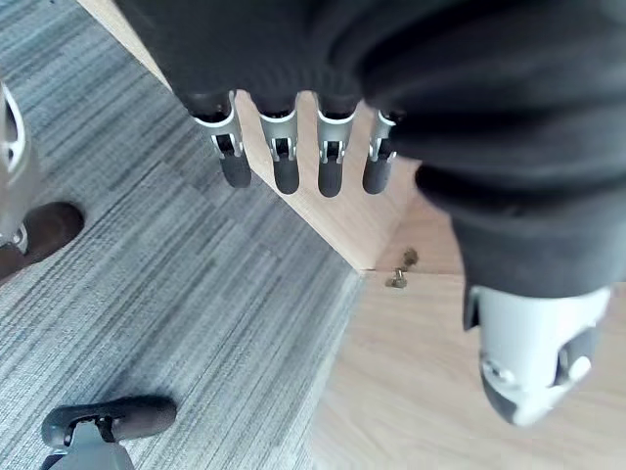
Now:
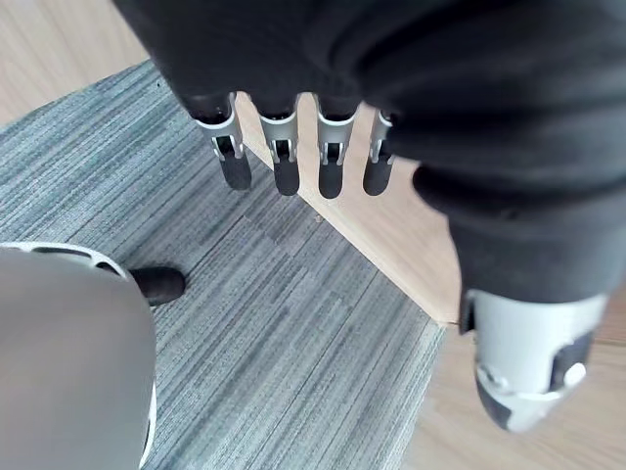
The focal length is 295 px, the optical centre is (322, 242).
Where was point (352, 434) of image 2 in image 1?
[280, 372]
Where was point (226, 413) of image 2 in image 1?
[151, 363]
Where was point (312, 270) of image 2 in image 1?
[240, 222]
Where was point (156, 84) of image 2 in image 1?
[50, 1]
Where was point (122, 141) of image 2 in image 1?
[7, 65]
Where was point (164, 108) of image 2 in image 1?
[60, 29]
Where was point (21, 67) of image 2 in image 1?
out of view
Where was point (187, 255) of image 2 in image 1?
[95, 201]
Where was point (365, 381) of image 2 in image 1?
[292, 325]
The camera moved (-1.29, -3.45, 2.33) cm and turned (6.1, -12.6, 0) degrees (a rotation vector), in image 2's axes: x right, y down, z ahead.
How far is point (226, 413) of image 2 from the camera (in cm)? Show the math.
Same point in image 1: (151, 363)
Lens distortion: small
With the camera's turn undone = (151, 363) rotated by (-6.1, 12.6, 0) degrees = (223, 388)
Parallax in y = 388 - 413 = -25 px
Pixels from centre = 388 - 242 = 146 px
Depth = (focal length * move down - pixels from centre * move ahead) / parallax = (295 * (-3.45) - 146 * 2.33) / (-25) = (-1017.75 - 340.18) / (-25) = -1357.93 / (-25) = 54.3 cm
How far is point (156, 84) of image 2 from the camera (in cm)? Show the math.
Same point in image 1: (50, 1)
Lens distortion: too large to triangulate
Estimated depth ~ 57.3 cm
